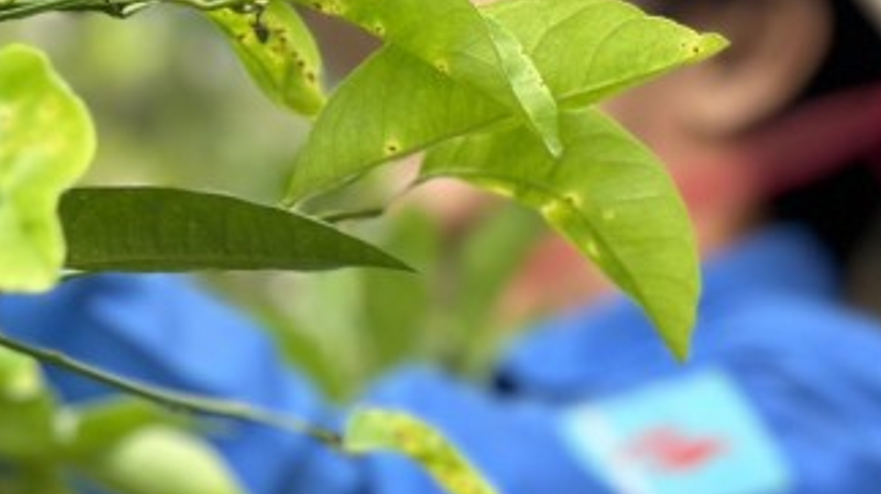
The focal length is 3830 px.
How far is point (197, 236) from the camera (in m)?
0.678
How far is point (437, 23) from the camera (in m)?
0.659
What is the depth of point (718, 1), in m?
1.609
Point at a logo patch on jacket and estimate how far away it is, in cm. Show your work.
Location: (680, 448)
Endpoints: (565, 427), (792, 473)
Size in pixels = √((792 − 565)² + (473 − 427)²) = 232 px
Actual size ≈ 7.8 cm
Depth = focal length × actual size / size in pixels = 3830 × 7.8 / 232 = 128.8 cm
